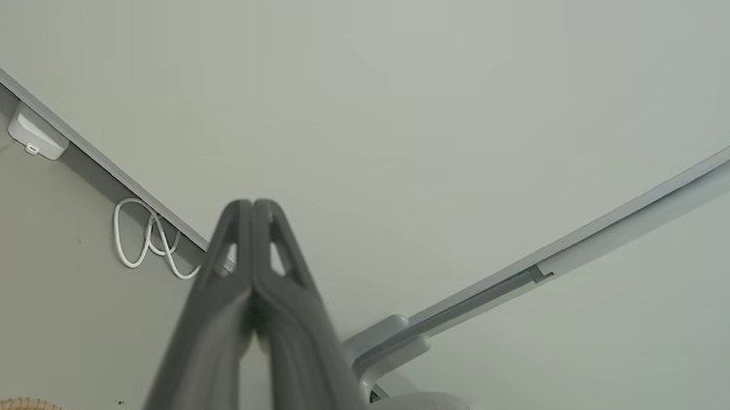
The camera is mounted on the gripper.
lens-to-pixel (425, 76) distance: 703 millimetres
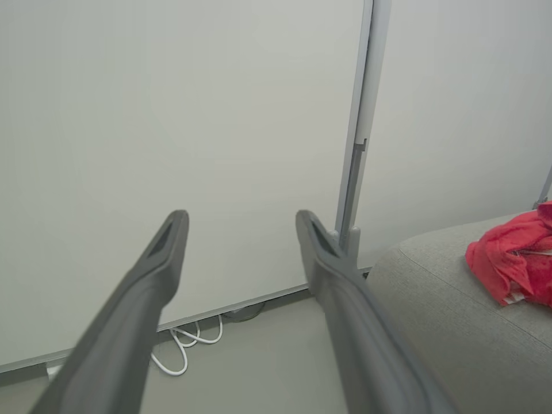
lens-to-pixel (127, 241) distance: 568 millimetres
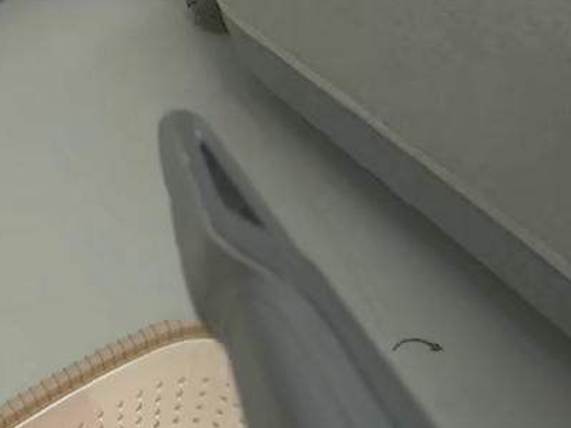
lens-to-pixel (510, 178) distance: 490 millimetres
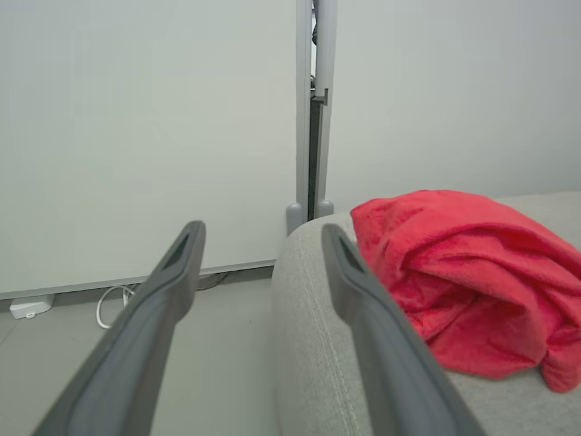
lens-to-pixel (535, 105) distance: 730 millimetres
